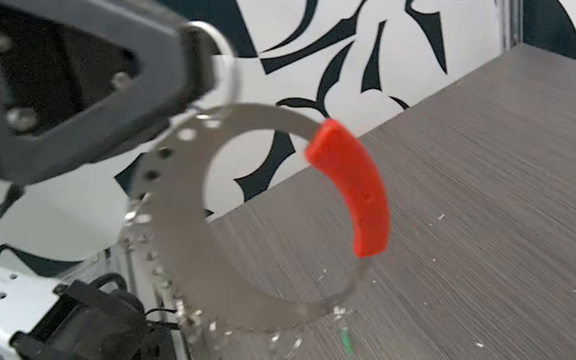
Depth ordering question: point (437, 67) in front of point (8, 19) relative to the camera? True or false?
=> false
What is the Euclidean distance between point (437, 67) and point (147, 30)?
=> approximately 77.0 cm
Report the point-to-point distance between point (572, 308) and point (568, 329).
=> approximately 2.4 cm
